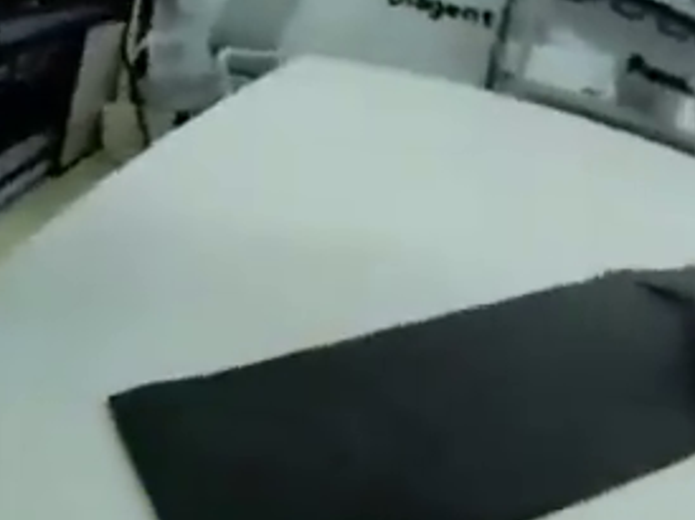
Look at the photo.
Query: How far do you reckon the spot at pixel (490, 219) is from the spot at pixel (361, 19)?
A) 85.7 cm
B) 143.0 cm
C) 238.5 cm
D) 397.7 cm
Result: C) 238.5 cm
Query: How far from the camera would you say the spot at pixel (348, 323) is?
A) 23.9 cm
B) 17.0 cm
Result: A) 23.9 cm
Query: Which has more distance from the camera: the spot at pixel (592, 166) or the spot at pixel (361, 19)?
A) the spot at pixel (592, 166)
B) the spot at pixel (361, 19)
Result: B) the spot at pixel (361, 19)
